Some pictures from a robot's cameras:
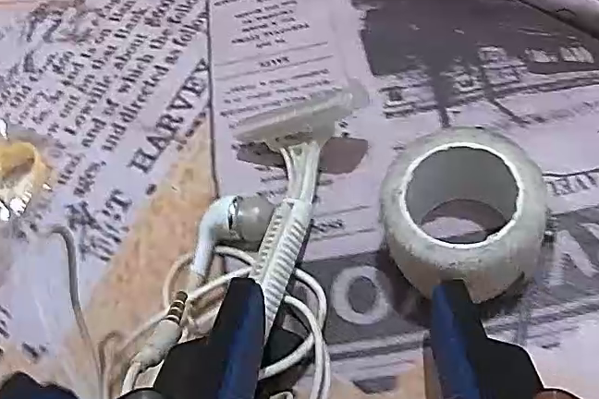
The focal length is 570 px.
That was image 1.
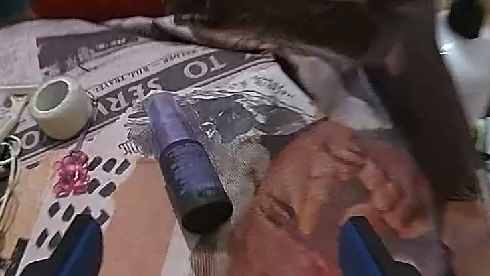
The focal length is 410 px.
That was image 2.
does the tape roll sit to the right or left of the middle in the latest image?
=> left
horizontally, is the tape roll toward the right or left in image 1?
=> right
